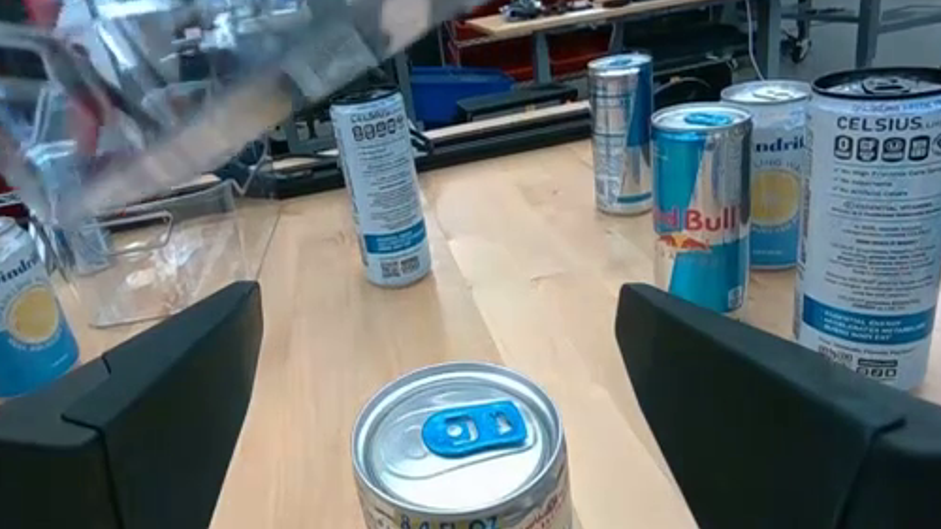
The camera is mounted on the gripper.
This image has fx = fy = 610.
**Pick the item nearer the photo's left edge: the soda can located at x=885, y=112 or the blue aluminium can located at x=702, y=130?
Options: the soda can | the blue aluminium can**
the blue aluminium can

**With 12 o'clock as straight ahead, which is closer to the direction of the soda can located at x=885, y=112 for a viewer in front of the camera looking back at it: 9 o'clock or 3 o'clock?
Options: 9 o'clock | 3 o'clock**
9 o'clock

